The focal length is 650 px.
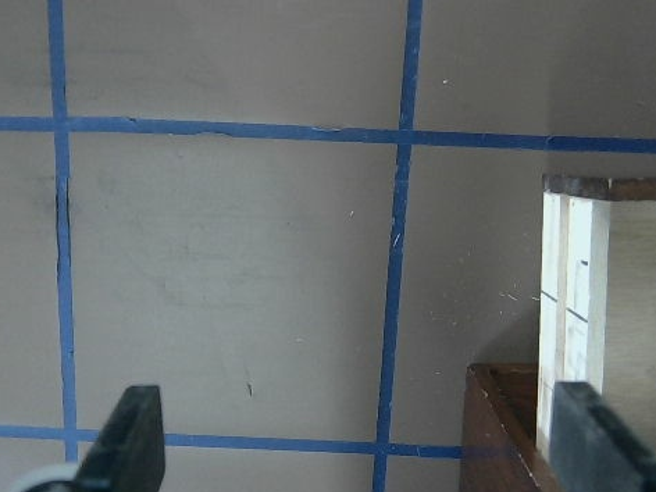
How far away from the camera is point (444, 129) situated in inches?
17.60

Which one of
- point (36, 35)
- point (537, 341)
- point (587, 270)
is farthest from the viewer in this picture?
point (537, 341)

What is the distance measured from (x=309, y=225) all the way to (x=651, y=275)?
0.714 feet

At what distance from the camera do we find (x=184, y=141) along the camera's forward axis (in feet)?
1.463

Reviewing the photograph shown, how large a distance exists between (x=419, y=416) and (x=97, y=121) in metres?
0.316

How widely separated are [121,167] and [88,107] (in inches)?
1.81

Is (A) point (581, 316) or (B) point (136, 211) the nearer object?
(A) point (581, 316)

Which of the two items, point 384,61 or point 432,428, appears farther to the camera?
point 432,428

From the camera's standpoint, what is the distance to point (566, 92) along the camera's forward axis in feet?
1.452

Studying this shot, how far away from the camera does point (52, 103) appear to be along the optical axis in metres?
0.439

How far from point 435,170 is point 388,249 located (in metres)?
0.065

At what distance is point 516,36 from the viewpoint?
434mm

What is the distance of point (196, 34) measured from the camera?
43.0 cm

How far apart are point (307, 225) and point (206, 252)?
0.247ft

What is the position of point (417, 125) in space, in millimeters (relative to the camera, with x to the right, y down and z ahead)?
(61, -83, 446)

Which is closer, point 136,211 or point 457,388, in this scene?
point 136,211

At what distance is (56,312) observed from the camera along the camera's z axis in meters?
0.472

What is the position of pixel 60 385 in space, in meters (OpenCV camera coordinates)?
(-0.201, 0.105, 0.485)

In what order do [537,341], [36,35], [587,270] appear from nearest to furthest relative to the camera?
[587,270]
[36,35]
[537,341]

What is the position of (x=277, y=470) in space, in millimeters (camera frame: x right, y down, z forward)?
(-39, 172, 502)

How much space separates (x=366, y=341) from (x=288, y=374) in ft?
0.207

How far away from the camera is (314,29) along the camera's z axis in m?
0.431

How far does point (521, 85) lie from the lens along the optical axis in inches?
17.37
